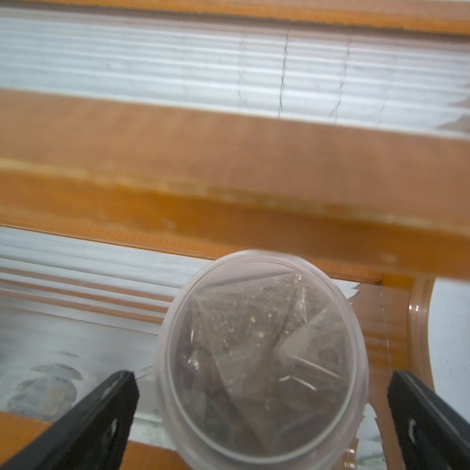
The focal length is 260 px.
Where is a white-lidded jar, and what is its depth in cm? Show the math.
Location: (261, 356)
Edge pixels: (156, 360), (366, 360)
Size in the image = 366 - 156 = 210 px
True size ≈ 7.5 cm
Distance from the camera = focal length * true size / size in the image = 260 * 7.5 / 210 = 9.3 cm
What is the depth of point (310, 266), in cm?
11.7
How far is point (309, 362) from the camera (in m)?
0.094
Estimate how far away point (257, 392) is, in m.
0.088
